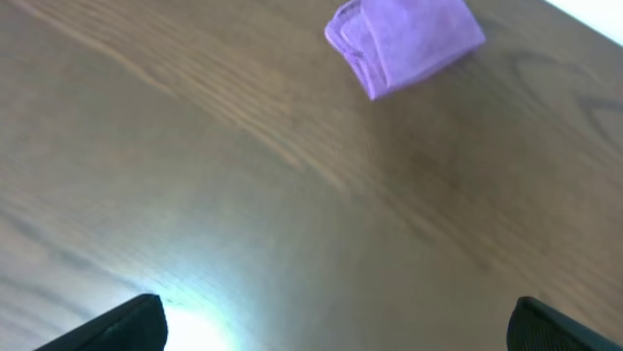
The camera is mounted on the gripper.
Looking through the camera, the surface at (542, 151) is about 17.0 inches away.
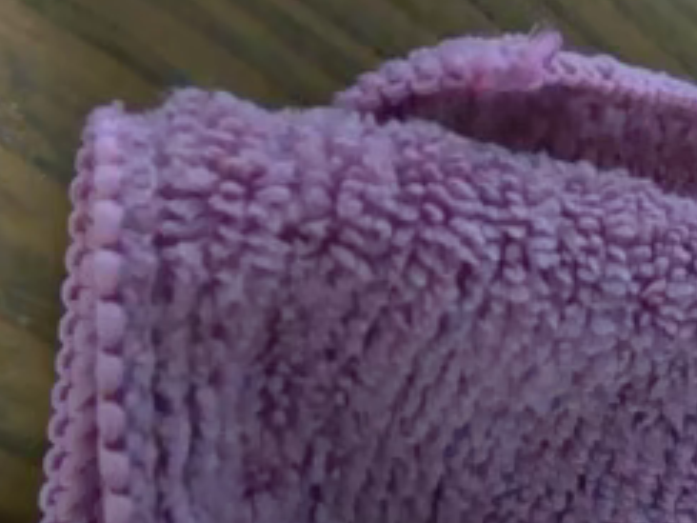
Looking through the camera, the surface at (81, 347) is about 3.1 inches away.
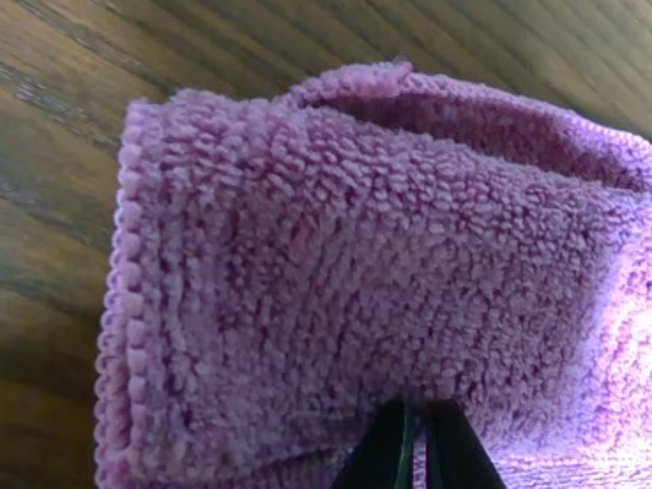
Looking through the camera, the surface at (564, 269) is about 3.6 inches away.
